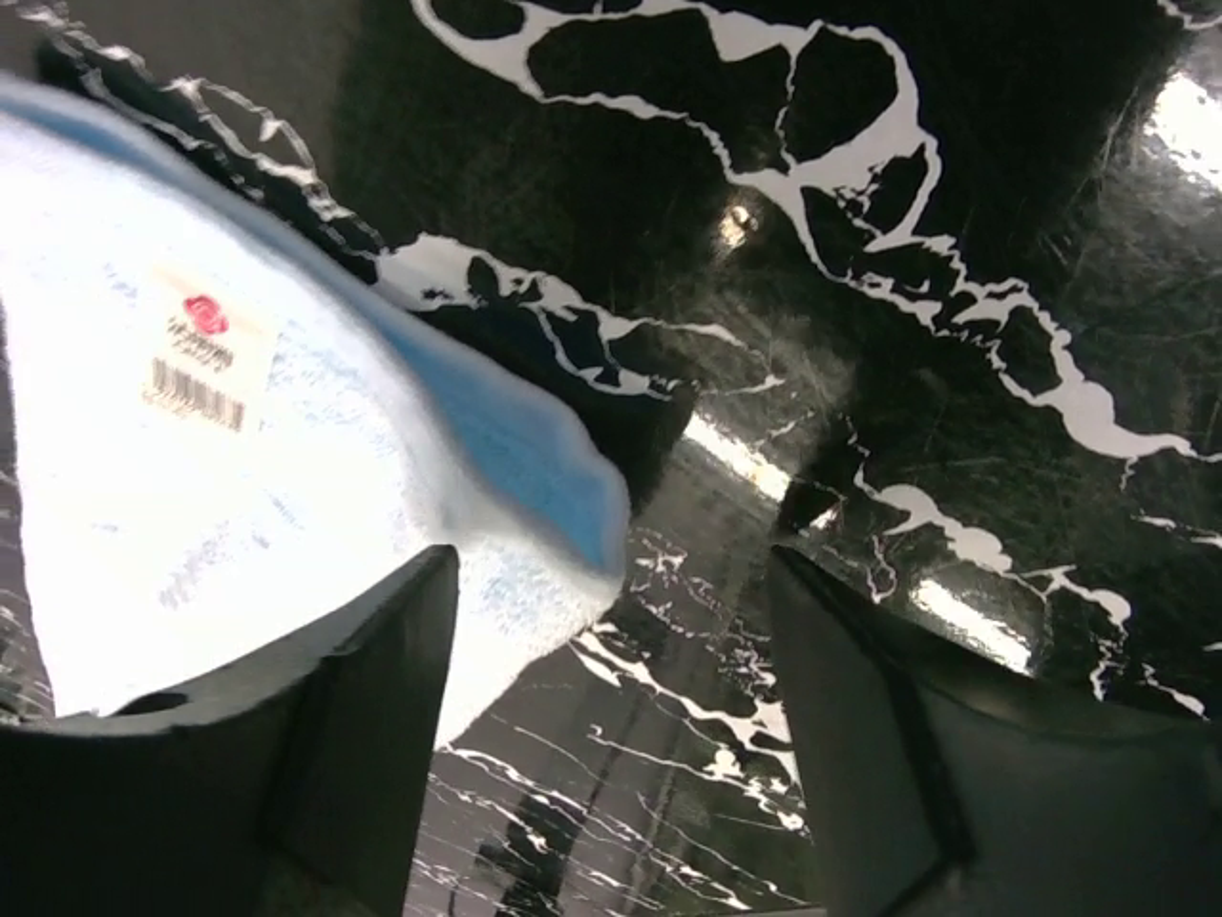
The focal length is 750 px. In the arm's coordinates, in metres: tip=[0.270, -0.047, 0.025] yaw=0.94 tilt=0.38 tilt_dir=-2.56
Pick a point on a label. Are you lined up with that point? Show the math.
Label: at (214, 344)
Where the gripper would land: (613, 556)
Gap right in the image ≈ -0.088 m
Gap up in the image ≈ 0.030 m
Image right, in the arm's axes = (cos(yaw), sin(yaw)) = (cos(0.94), sin(0.94)) = (0.590, 0.808)
Image up, in the arm's axes = (-sin(yaw), cos(yaw)) = (-0.808, 0.590)
Move = gap right * image right + gap up * image up = -0.088 * (0.590, 0.808) + 0.030 * (-0.808, 0.590) = (-0.076, -0.053) m
New position = tip + move = (0.270, -0.047) + (-0.076, -0.053) = (0.194, -0.100) m
Length of the move = sqrt((-0.076)^2 + (-0.053)^2) = 0.093 m
Lined up (within 0.02 m)? 0.093 >= 0.02, so no
